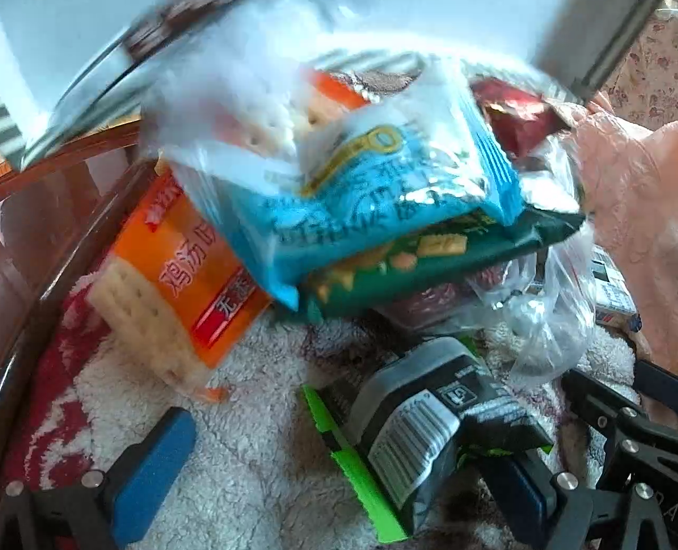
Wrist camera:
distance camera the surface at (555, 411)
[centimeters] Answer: I'd say 10.7 cm.
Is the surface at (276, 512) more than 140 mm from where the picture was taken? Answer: No
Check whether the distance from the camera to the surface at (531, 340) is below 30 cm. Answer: Yes
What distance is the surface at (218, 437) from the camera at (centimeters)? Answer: I'd say 9.5 cm.
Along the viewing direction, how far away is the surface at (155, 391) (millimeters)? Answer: The surface at (155, 391) sits about 106 mm away.
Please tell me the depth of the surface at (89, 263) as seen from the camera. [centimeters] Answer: 17.4 cm from the camera.
